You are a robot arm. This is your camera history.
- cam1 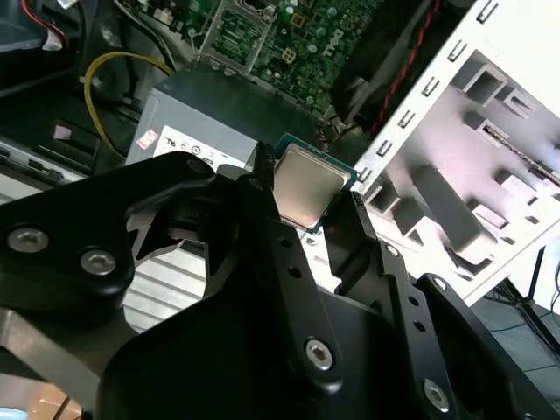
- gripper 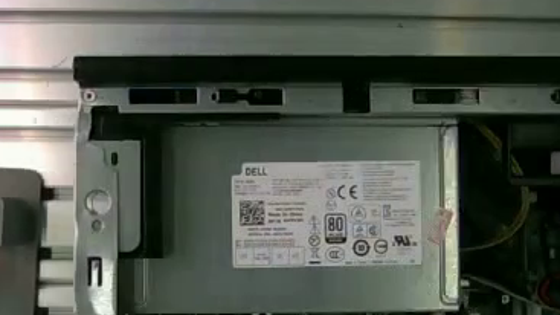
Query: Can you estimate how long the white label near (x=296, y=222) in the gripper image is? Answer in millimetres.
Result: 77
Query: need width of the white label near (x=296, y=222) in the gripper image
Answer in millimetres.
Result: 43
